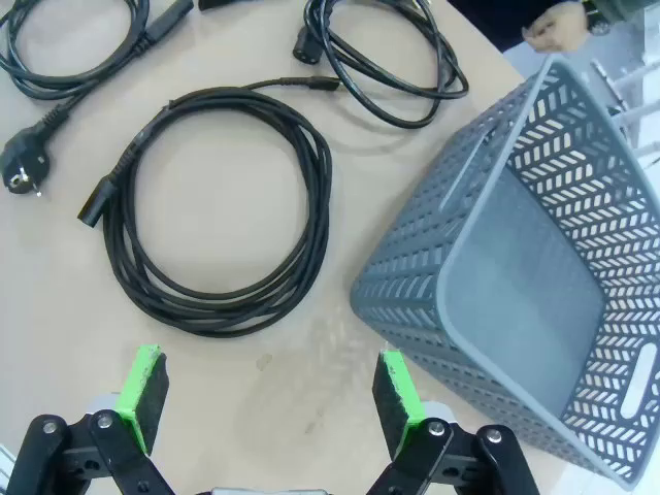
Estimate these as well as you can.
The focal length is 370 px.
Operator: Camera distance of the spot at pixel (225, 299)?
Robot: 23.5 cm
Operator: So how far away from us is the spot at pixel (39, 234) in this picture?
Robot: 20.4 cm
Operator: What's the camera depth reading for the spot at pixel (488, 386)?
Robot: 18.2 cm
